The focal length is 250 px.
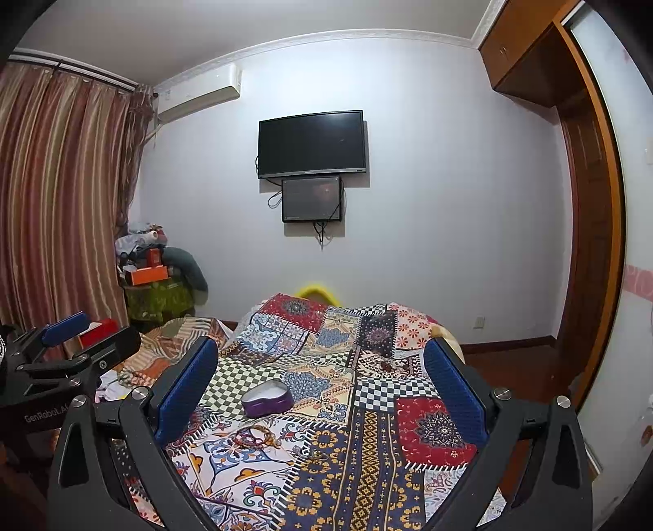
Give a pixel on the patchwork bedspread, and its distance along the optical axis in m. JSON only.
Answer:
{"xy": [367, 449], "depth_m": 0.318}

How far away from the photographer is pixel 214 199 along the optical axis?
176.6cm

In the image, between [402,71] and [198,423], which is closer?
[198,423]

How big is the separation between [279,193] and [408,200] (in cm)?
86.3

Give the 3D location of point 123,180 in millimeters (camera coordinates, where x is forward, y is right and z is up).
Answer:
(1633, -1729, 795)

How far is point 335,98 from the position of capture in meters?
1.467

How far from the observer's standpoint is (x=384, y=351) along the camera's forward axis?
31.26 inches

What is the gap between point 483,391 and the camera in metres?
0.068

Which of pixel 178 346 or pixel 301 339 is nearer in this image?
pixel 301 339

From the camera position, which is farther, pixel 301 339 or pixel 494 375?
pixel 494 375

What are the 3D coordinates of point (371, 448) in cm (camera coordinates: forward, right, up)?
(32.2, 8.5, -28.3)

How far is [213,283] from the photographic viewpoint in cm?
189.0

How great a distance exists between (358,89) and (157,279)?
1.929 m

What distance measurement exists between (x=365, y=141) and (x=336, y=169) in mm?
292

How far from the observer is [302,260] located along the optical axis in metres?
1.728

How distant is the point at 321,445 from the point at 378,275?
1402 mm

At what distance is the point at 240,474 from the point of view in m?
0.237

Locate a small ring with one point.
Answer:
(316, 454)

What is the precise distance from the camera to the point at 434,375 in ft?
0.322
